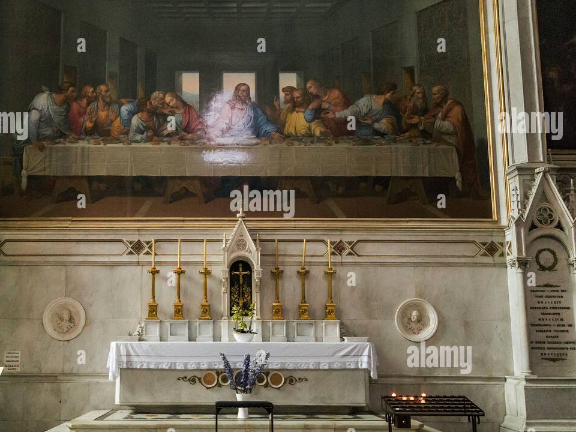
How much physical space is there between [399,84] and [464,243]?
3275 mm

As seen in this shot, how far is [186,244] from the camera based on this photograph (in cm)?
1248

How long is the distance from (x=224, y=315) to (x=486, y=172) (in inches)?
221

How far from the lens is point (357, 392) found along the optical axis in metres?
10.9

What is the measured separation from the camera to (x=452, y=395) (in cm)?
1210

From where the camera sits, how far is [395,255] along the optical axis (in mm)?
12565

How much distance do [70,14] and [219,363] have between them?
24.4 feet

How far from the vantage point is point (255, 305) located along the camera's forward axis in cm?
1205

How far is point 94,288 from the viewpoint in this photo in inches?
481

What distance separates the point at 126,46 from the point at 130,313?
5.16 meters

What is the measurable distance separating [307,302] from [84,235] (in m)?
4.29

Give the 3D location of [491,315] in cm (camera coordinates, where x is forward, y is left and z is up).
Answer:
(1237, -368, -180)

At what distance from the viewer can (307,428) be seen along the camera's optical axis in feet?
31.9

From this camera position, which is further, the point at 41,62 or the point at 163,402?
the point at 41,62

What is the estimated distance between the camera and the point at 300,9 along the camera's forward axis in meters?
13.4

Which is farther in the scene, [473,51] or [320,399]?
[473,51]

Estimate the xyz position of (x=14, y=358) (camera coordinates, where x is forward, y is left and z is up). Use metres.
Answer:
(11.83, 4.89, -2.54)

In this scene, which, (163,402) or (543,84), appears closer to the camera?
(163,402)

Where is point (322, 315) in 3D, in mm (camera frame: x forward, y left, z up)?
(12334, -629, -1827)

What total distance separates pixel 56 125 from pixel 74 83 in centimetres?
89

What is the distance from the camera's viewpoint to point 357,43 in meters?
13.3
